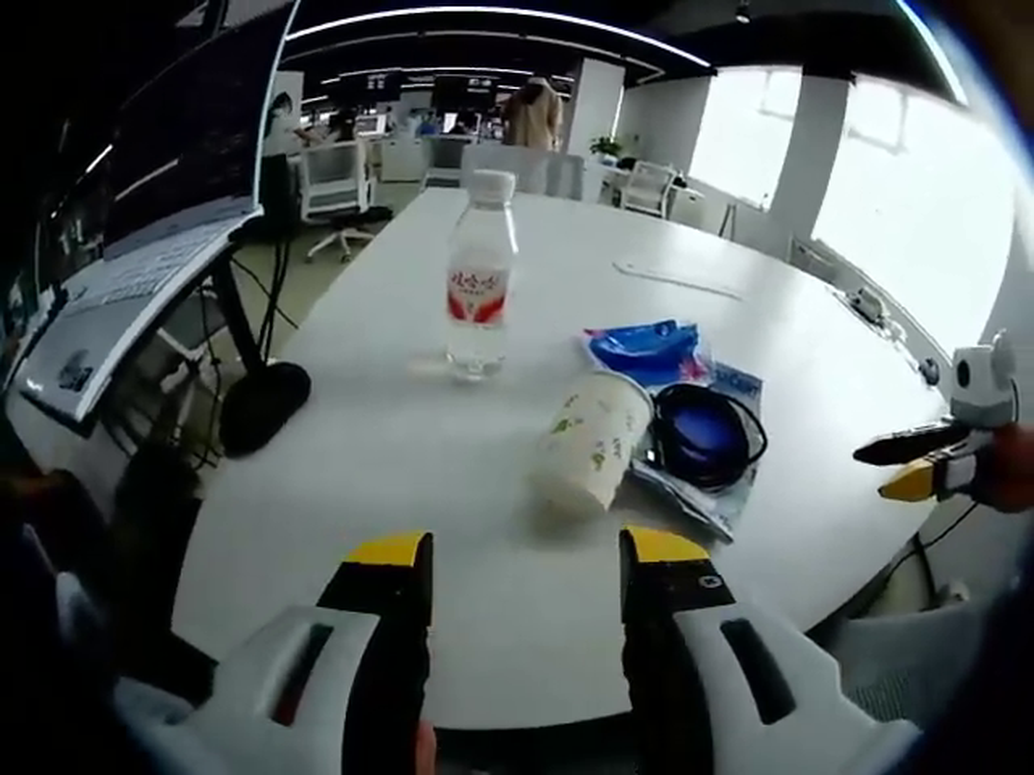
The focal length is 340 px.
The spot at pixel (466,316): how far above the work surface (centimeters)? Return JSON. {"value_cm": 6.7}
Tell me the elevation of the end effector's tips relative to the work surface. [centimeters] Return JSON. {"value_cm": 8.1}
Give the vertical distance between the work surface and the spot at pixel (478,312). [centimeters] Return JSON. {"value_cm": 7.2}
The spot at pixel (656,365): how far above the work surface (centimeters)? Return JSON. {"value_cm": 1.9}
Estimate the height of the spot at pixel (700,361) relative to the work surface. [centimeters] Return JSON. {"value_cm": 2.5}
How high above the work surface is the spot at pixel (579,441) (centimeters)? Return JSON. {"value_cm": 5.4}
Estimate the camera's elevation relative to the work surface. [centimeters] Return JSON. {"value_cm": 20.2}
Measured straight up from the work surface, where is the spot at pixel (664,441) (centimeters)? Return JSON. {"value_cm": 1.9}
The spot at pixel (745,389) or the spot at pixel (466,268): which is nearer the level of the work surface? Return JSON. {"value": "spot at pixel (745,389)"}
